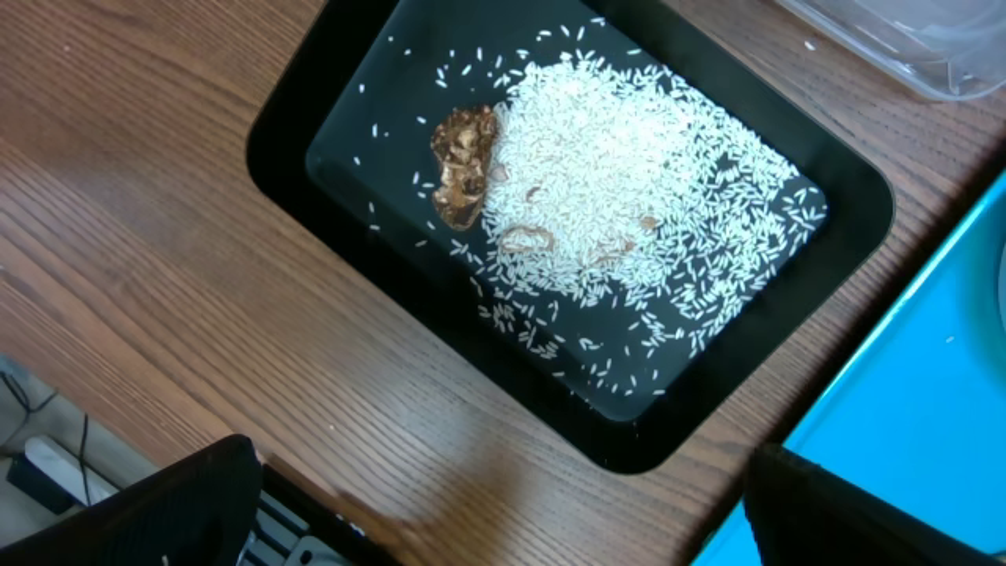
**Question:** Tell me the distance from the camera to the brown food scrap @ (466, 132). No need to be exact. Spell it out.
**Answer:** two hundred fifty-three millimetres

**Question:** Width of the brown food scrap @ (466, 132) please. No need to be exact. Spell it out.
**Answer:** twenty-five millimetres

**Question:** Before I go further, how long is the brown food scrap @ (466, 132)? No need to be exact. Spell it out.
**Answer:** fifty-nine millimetres

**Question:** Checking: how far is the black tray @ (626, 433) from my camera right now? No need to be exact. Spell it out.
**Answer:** two hundred eighty-seven millimetres

